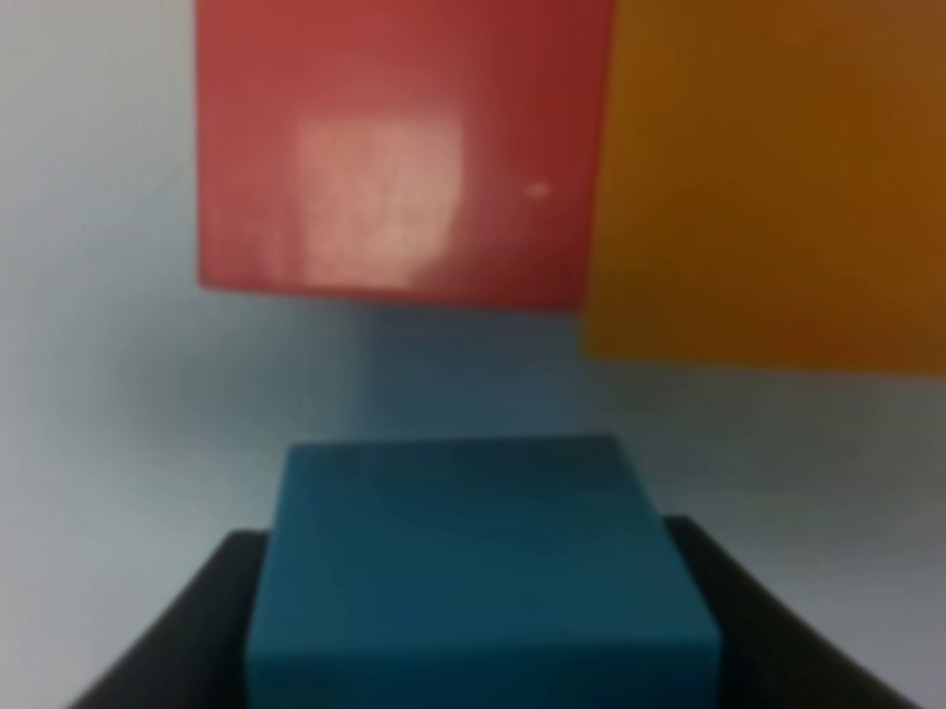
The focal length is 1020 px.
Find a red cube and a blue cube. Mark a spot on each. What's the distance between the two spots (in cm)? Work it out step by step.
Red cube: at (409, 97), depth ≈ 10.0 cm
Blue cube: at (481, 576), depth ≈ 9.8 cm
Gap in the image plane ≈ 4.7 cm
Depth gap = 10.0 - 9.8 = 0.2 cm
Distance = sqrt(gap in the image plane^2 + depth gap^2) = sqrt(4.7^2 + 0.2^2) = 4.7 cm
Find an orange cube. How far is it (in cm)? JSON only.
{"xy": [779, 150], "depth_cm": 9.9}
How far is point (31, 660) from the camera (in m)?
0.176
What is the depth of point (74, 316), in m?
0.159
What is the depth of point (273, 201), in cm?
10.4
